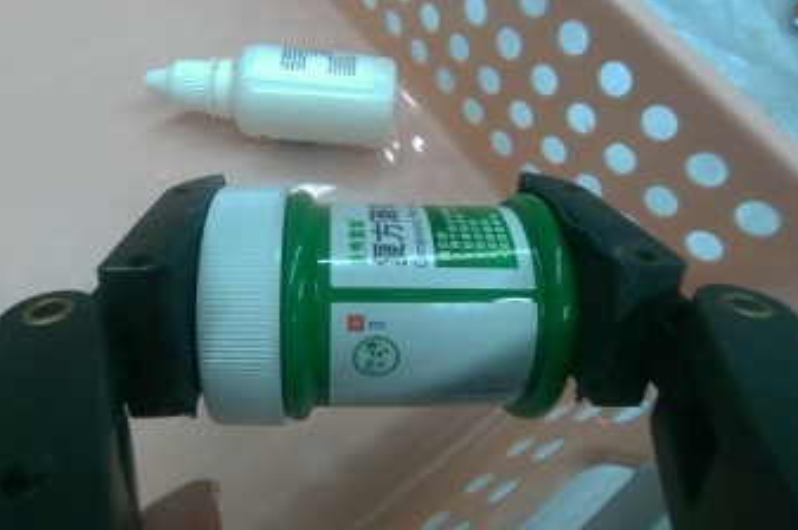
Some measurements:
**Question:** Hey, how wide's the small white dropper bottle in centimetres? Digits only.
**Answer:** 3.0

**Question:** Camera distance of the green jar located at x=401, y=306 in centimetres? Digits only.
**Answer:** 7.0

